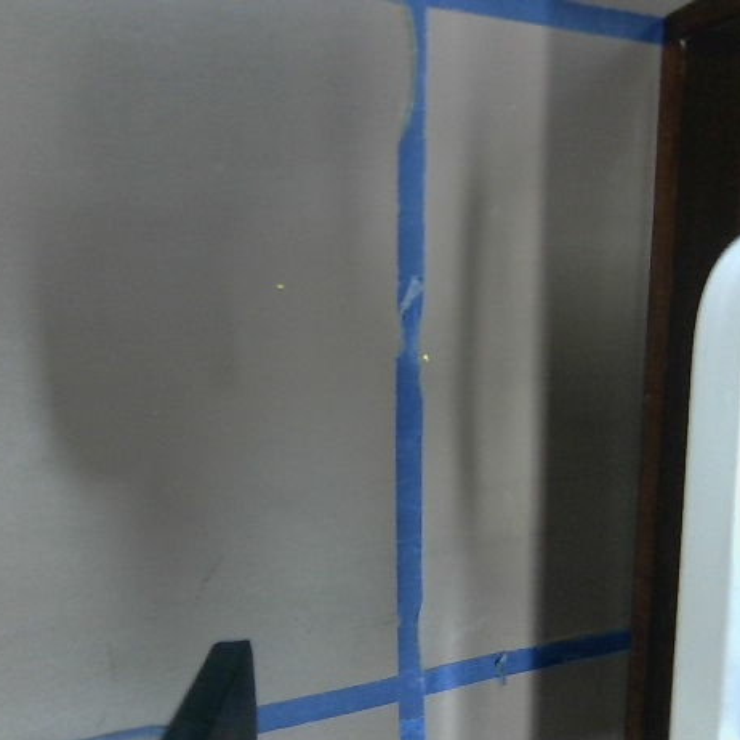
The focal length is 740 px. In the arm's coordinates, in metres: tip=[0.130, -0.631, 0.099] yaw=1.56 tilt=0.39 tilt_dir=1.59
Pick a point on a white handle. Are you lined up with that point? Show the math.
White handle: pixel (734, 479)
Spot straight below the gripper: (339, 526)
Offset right in the picture ≈ 0.033 m
Offset up in the picture ≈ 0.042 m
Picture right, in the arm's axes = (cos(yaw), sin(yaw)) = (cos(1.56), sin(1.56)) = (0.011, 1.000)
Picture up, in the arm's axes = (-sin(yaw), cos(yaw)) = (-1.000, 0.011)
Move = offset right × picture right + offset up × picture up = 0.033 × (0.011, 1.000) + 0.042 × (-1.000, 0.011) = (-0.042, 0.033) m
Target = tip + move = (0.130, -0.631) + (-0.042, 0.033) = (0.088, -0.598) m
Length of the move = √((-0.042)² + 0.033²) = 0.053 m
Lined up (within 0.02 m)? 0.053 ≥ 0.02, so no
